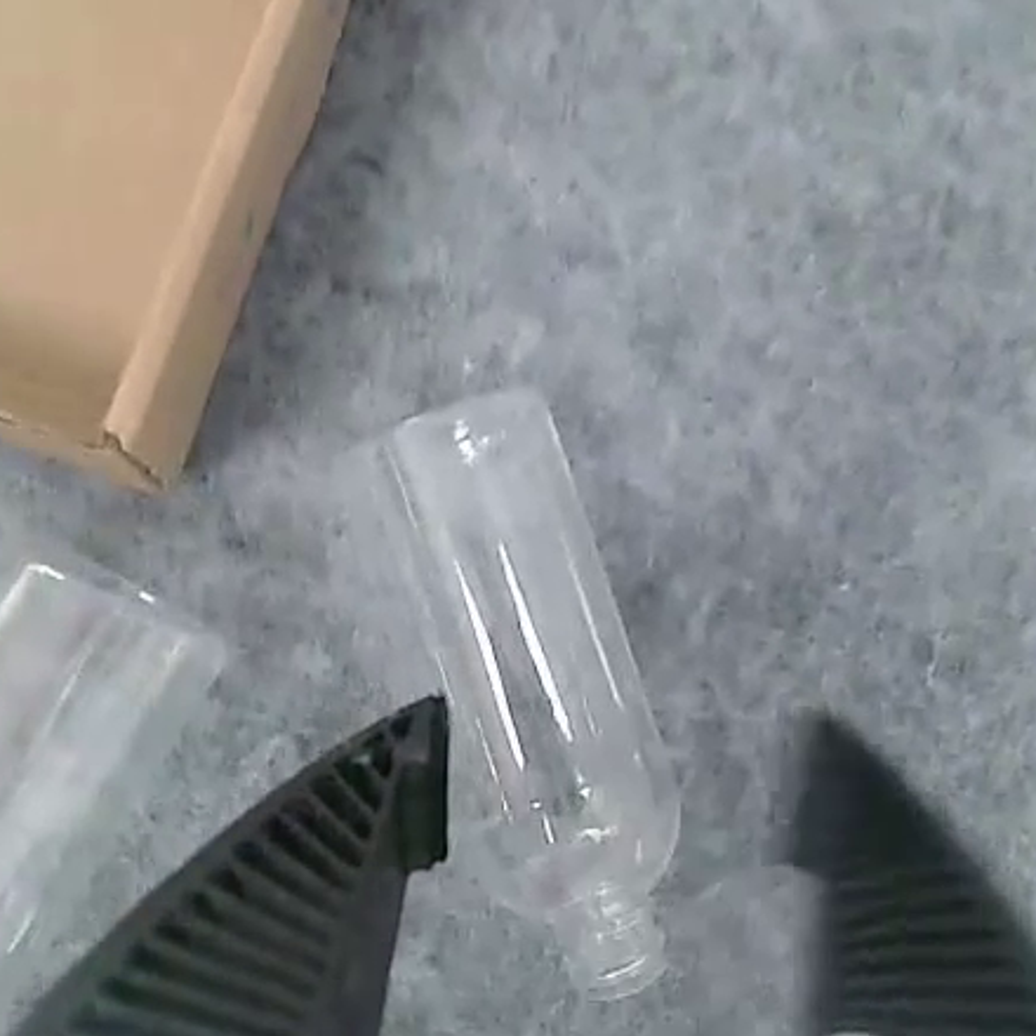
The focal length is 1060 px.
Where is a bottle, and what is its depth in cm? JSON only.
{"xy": [563, 778], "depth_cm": 22.9}
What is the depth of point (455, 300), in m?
0.233
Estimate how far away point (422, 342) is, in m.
0.230
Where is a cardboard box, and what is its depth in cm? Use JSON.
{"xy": [29, 187], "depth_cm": 21.3}
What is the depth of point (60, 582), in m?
0.211
